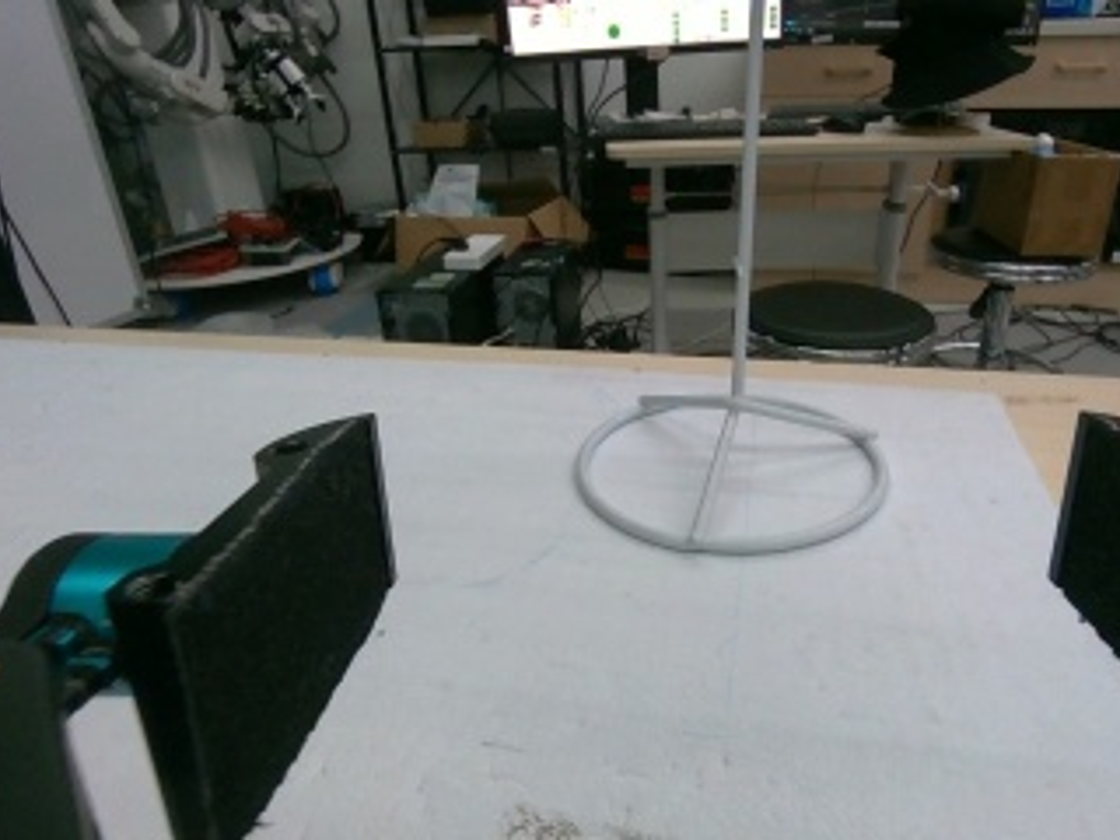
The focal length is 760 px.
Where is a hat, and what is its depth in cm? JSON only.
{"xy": [953, 54], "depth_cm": 138.5}
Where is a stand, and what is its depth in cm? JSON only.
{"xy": [736, 404], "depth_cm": 37.8}
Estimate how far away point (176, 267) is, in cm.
256.5
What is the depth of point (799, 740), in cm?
20.8
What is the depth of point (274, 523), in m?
0.066
